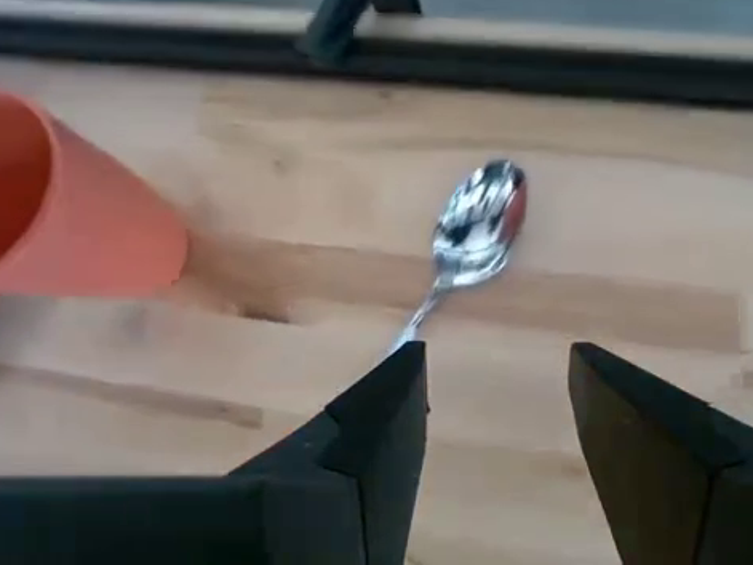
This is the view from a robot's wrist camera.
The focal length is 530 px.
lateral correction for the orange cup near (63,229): left
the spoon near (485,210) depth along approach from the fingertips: 168 millimeters
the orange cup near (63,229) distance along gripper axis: 95 millimeters
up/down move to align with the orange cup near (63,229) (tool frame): 4 millimeters up
